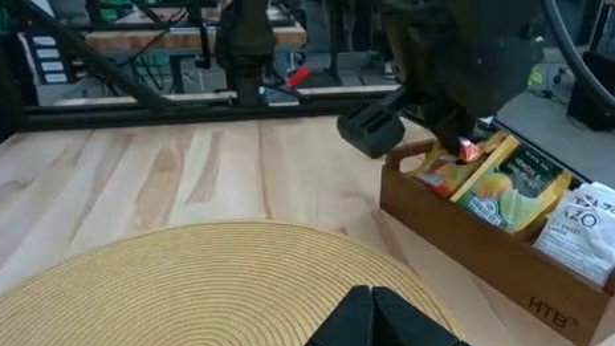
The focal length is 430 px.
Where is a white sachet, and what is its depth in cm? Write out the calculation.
Location: (587, 233)
Endpoints: (568, 265), (601, 208)
Size in pixels = sqrt((601 - 568)^2 + (265 - 208)^2) = 66 px
Physical size: about 4.5 cm
Distance from the camera = focal length * physical size / size in pixels = 430 * 4.5 / 66 = 29.3 cm
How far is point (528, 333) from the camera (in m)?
0.31
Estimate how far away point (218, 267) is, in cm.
37.4
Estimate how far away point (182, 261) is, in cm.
37.9
